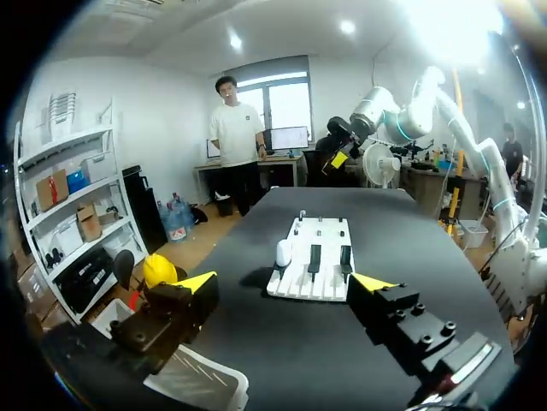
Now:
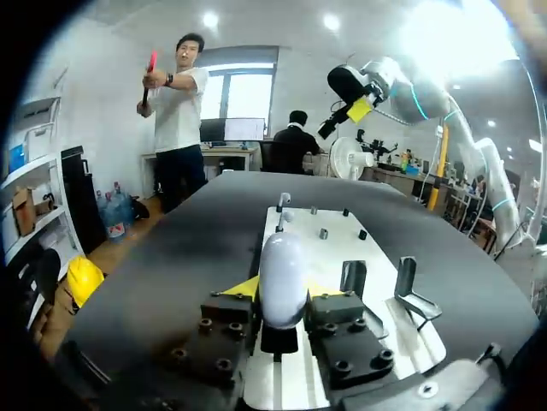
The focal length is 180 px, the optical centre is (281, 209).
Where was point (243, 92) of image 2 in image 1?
[283, 102]
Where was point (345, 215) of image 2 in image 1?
[340, 221]
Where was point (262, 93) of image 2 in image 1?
[301, 101]
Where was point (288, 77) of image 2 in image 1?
[322, 83]
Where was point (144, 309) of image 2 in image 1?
[230, 265]
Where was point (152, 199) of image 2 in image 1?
[209, 205]
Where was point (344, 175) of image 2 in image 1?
[375, 180]
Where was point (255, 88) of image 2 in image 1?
[294, 96]
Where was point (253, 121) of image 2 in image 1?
[296, 129]
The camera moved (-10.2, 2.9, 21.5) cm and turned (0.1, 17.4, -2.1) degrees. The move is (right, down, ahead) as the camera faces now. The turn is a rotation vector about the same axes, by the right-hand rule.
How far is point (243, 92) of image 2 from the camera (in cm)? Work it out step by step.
In image 1: (283, 102)
Lens distortion: too large to triangulate
Estimated depth ≈ 246.2 cm
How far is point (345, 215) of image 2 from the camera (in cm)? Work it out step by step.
In image 1: (340, 221)
Lens distortion: small
With the camera's turn undone = (340, 221) rotated by (-0.1, -17.4, 2.1) degrees = (283, 222)
Disparity in x = 283 - 345 = -62 px
Pixels from centre = 283 - 281 = 2 px
Depth = (focal length × move right - pixels from centre × move ahead) / disparity = (180 × (-10.2) - 2 × 21.5) / (-62) = (-1836 - 43) / (-62) = -1879 / (-62) = 30.3 cm
